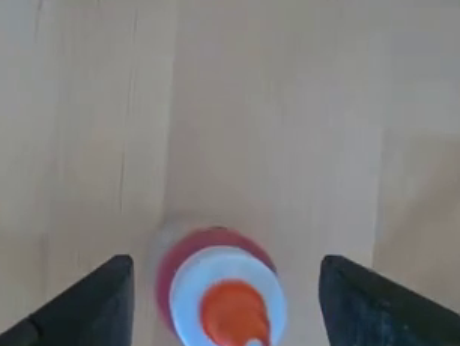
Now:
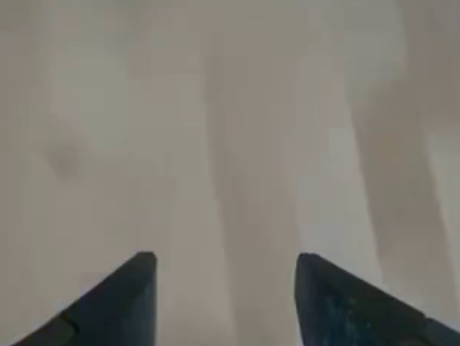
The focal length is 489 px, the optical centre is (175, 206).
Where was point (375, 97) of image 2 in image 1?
[420, 186]
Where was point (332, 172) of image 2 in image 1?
hidden
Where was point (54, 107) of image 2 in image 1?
out of view
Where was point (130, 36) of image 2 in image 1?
[74, 42]
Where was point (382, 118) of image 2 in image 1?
[422, 220]
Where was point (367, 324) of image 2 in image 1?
on the gripper
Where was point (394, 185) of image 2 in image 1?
hidden
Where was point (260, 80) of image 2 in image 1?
[255, 137]
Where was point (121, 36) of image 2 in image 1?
[61, 40]
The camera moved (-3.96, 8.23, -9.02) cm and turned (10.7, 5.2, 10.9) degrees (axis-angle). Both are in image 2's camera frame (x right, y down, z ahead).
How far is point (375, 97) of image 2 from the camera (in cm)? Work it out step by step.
Same point in image 1: (420, 186)
Lens distortion: small
With the camera's turn undone = (420, 186) rotated by (-10.7, -5.2, -10.9) degrees = (368, 236)
Parallax in y = 236 − 97 = 139 px
Pixels from centre = 236 − 206 = 30 px
Depth = (focal length × move down − pixels from centre × move ahead) ÷ parallax = (489 × 8.23 − 30 × (-9.02)) ÷ 139 = (4024.47 − (-270.6)) ÷ 139 = 4295.07 ÷ 139 = 30.9 cm
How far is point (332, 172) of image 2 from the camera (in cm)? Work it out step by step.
Same point in image 1: hidden, so can't triangulate
Depth by eye ≈ 29.3 cm
